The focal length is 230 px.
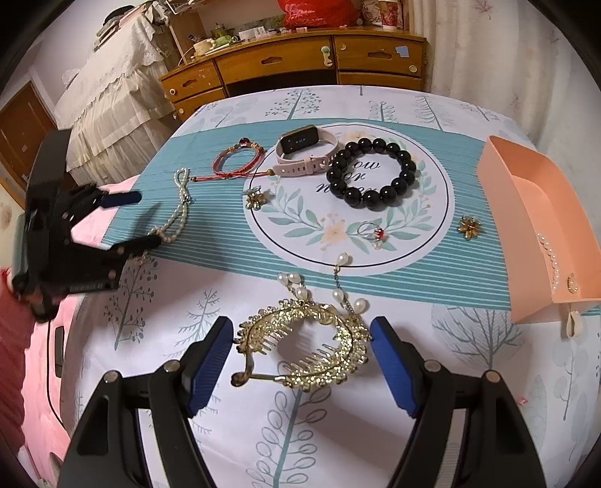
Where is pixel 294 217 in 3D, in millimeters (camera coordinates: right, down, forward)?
(-6, -34, 188)

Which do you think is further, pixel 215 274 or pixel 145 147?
pixel 145 147

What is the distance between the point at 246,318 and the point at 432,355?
0.13m

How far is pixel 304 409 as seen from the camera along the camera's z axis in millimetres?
118

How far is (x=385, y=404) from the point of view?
111 mm

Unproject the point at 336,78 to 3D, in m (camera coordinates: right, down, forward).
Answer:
(0.137, -0.701, 0.684)

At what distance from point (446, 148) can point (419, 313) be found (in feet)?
0.65

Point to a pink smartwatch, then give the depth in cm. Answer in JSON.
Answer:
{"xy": [301, 141], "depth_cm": 22.2}

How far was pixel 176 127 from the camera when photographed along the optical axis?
1.00 m

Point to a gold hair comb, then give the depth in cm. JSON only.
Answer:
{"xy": [349, 338], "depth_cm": 11.7}

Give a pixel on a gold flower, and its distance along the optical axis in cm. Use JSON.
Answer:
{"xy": [468, 227], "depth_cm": 14.8}

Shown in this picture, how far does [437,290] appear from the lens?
5.43 inches

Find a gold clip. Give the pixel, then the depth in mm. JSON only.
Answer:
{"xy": [255, 199], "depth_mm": 202}

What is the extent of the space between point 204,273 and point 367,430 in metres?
0.17

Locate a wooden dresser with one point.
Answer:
(293, 60)

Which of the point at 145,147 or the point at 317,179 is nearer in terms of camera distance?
the point at 317,179

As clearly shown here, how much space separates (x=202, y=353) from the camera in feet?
0.27

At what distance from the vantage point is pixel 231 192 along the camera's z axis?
21.8 cm

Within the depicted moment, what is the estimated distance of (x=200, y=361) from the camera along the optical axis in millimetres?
76

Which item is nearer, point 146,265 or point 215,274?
point 215,274

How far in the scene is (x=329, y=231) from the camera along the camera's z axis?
6.88 inches

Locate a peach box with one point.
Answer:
[526, 225]

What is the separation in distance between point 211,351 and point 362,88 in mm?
417
